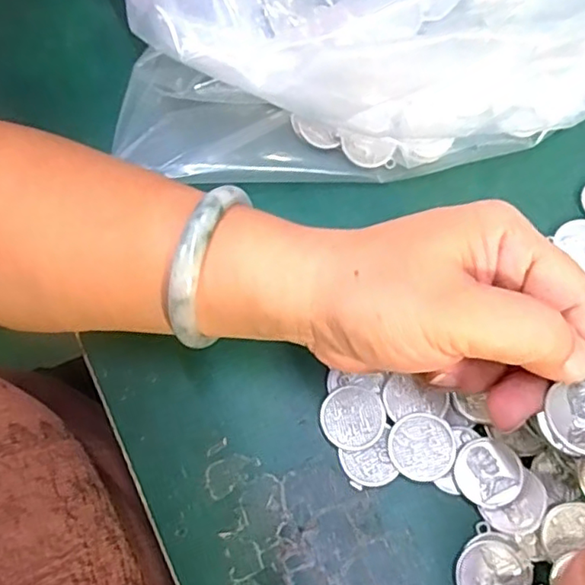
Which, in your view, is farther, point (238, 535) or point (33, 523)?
point (238, 535)

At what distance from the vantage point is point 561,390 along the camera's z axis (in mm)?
201

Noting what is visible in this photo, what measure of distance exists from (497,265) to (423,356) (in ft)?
0.134

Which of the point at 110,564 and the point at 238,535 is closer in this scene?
the point at 110,564

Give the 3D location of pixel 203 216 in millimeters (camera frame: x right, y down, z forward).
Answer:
(-34, -29, 224)

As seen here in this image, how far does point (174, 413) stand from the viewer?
28.1cm

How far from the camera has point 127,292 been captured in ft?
0.780

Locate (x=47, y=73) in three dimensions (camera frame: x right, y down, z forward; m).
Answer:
(-0.141, -0.126, 0.341)

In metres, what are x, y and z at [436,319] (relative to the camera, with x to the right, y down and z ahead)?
(0.045, 0.008, 0.183)

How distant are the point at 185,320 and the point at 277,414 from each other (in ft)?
0.259

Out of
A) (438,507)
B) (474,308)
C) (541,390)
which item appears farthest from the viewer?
(438,507)

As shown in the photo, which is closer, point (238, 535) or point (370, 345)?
point (370, 345)

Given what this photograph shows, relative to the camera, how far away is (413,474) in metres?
0.265

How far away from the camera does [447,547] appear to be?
25.8cm

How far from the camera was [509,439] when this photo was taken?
271 millimetres

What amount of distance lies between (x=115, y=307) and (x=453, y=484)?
167mm

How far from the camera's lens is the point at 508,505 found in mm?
258

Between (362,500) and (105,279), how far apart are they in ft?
0.486

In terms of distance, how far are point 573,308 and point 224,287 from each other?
121mm

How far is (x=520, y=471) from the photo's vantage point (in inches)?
10.21

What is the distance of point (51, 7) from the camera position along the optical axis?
0.354 m

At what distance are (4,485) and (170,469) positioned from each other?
88 millimetres

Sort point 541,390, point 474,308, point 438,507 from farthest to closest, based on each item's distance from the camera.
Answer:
point 438,507 > point 541,390 > point 474,308
